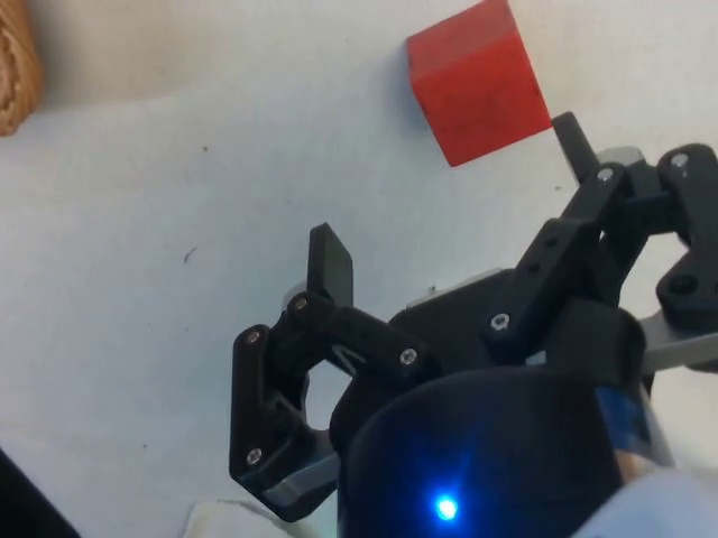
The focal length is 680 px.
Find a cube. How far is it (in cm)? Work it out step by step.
Position in the image: (481, 80)
Edges: (420, 103), (529, 59)
Size in the image = sqrt((529 - 420)^2 + (103 - 59)^2) = 118 px
Real size ≈ 4.8 cm
Distance from the camera = focal length * real size / size in the image = 680 * 4.8 / 118 = 27.7 cm
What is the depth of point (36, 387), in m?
0.522
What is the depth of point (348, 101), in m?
0.358
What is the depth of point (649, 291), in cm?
44.3
